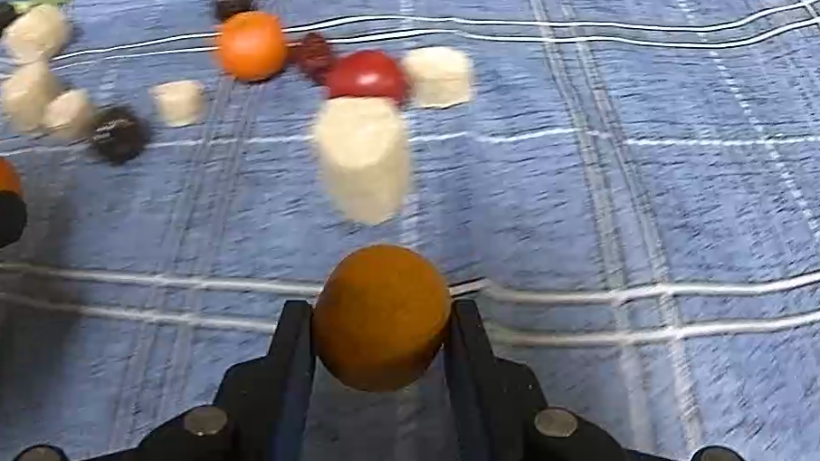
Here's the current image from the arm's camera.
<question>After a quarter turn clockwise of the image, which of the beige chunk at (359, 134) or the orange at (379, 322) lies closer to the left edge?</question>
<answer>the orange</answer>
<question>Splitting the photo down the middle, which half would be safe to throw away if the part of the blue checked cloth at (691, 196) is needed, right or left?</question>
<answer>left</answer>
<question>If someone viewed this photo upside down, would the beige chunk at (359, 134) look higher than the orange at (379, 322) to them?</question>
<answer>no</answer>
